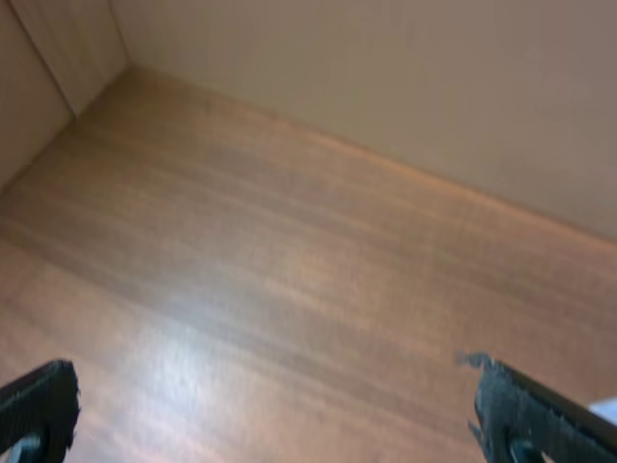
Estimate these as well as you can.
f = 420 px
pixel column 288, row 338 camera range ... 38.0 centimetres
3D dist pixel column 296, row 198 to pixel column 397, row 144 ... 12.7 centimetres
pixel column 296, row 198 range from camera ... 45.6 centimetres
